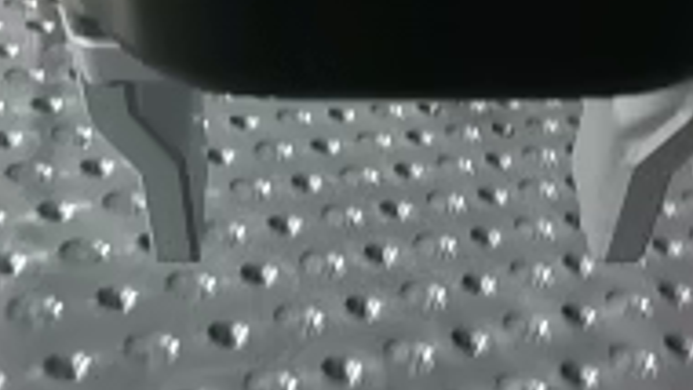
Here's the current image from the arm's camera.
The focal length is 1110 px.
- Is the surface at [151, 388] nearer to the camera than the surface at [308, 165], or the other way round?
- The surface at [151, 388].
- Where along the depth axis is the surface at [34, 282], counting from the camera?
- 18.5 cm.
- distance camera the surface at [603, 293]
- 22.6 cm.
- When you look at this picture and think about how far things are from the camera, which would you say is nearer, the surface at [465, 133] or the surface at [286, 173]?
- The surface at [286, 173].
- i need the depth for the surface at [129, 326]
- 18.1 cm.
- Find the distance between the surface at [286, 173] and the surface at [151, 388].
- 8.1 cm.
